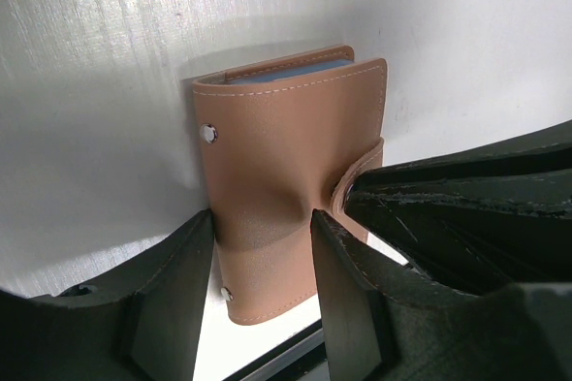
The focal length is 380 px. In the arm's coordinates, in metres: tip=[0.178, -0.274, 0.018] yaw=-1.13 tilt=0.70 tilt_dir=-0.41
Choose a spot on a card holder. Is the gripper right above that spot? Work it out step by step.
Card holder: pixel (286, 141)
Spot straight below the gripper: (260, 217)
Error right in the picture ≈ 0.007 m
Error up in the picture ≈ 0.033 m
Picture right, in the arm's axes = (cos(yaw), sin(yaw)) = (cos(-1.13), sin(-1.13)) = (0.427, -0.904)
Picture up, in the arm's axes = (-sin(yaw), cos(yaw)) = (0.904, 0.427)
Move = error right × picture right + error up × picture up = 0.007 × (0.427, -0.904) + 0.033 × (0.904, 0.427) = (0.033, 0.008) m
Goal = tip + move = (0.178, -0.274) + (0.033, 0.008) = (0.211, -0.266) m
Length of the move = √(0.033² + 0.008²) = 0.034 m
Lined up (within 0.02 m)? 0.034 ≥ 0.02, so no
